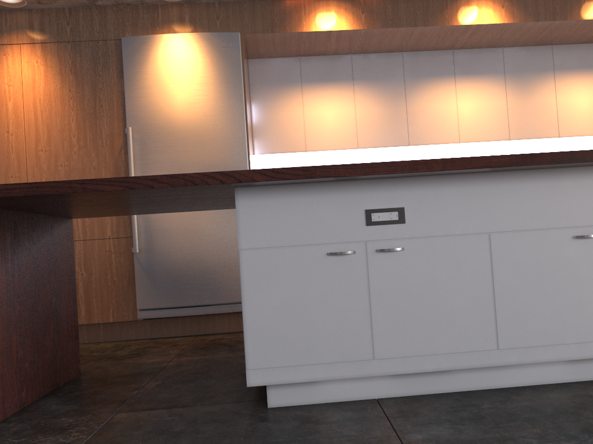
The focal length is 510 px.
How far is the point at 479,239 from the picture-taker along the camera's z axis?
212 cm

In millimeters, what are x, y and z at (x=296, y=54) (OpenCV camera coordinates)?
(-205, -1650, 4715)

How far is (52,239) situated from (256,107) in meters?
2.47

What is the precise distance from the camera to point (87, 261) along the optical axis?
409cm

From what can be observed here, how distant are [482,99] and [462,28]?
2.49 feet

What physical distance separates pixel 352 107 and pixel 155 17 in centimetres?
186

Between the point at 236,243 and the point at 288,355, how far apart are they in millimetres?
2153

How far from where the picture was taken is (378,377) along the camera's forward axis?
84.2 inches

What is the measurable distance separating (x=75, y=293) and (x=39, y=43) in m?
2.35

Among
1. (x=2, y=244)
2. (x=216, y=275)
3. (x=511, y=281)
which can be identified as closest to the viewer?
(x=511, y=281)

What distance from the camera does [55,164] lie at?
4097 millimetres

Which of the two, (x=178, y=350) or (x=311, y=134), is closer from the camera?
(x=178, y=350)

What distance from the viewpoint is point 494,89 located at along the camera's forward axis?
4.88 meters

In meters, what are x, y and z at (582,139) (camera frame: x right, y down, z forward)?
(2.66, -0.95, 5.16)

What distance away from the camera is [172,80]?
4.11m

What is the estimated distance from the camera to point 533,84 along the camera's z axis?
16.1 feet

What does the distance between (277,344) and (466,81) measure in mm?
3732

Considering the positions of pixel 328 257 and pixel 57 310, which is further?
pixel 57 310

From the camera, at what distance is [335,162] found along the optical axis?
16.4 ft

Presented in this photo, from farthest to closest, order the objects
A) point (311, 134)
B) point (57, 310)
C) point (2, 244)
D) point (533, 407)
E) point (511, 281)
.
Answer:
point (311, 134) > point (57, 310) > point (2, 244) > point (511, 281) > point (533, 407)

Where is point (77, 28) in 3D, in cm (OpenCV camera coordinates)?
(-195, -165, 414)

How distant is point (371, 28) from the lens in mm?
4279

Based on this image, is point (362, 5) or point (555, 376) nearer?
point (555, 376)
